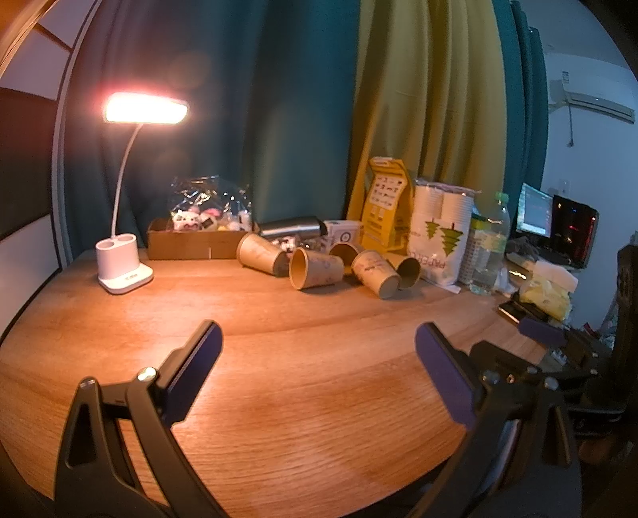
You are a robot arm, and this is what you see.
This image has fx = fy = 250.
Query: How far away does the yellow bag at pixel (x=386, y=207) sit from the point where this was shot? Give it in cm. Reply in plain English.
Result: I'd say 57.8 centimeters.
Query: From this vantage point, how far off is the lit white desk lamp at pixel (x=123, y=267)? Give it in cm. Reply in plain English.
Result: Close to 34.1 centimeters.
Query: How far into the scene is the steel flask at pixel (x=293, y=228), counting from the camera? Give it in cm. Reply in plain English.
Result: It's 58.5 centimeters away.
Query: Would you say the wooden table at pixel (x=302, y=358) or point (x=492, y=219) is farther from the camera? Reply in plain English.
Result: Point (x=492, y=219) sits farther back.
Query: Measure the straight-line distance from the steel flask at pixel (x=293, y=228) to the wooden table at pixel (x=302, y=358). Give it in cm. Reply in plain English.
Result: Just about 36.5 centimeters.
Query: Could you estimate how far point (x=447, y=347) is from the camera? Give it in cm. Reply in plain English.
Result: Depth: 8.5 centimeters.
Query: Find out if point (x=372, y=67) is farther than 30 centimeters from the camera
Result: yes
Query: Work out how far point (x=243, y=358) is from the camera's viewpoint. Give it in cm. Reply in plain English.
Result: The camera is 26.4 centimeters from point (x=243, y=358).
